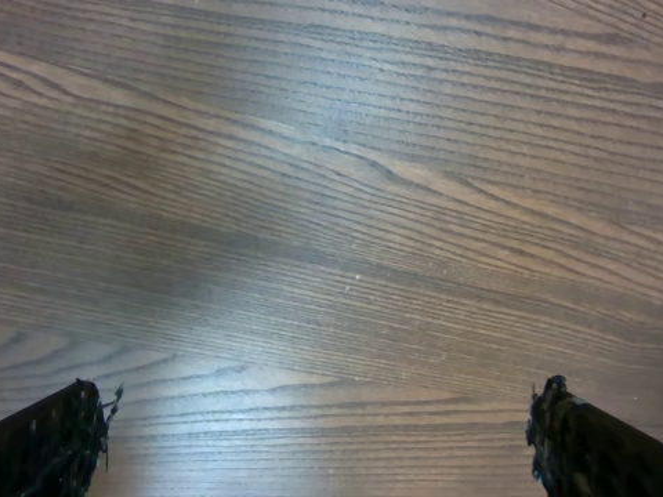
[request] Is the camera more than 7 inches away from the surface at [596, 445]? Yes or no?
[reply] no
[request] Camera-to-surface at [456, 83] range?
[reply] 11.4 inches
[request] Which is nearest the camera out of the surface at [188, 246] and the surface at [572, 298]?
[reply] the surface at [188, 246]
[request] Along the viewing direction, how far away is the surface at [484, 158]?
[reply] 12.1 inches
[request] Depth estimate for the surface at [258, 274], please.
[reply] 11.7 inches
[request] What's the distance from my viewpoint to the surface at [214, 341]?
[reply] 12.0 inches
